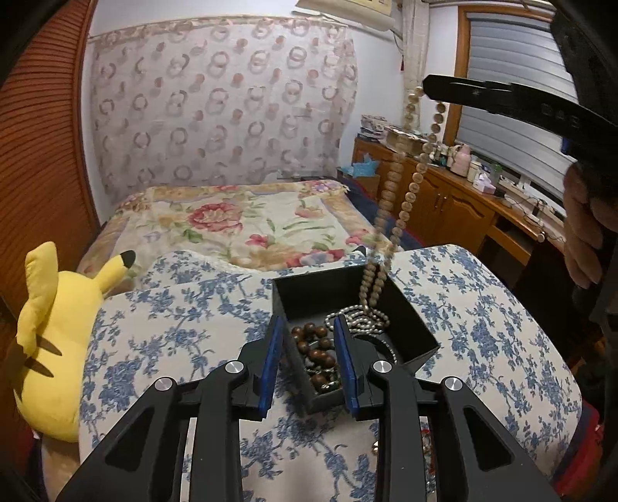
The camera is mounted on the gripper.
point x=507, y=193 depth estimate ... 1.19 m
point x=507, y=265 depth estimate ... 1.18 m
point x=300, y=141 depth estimate ... 1.92 m
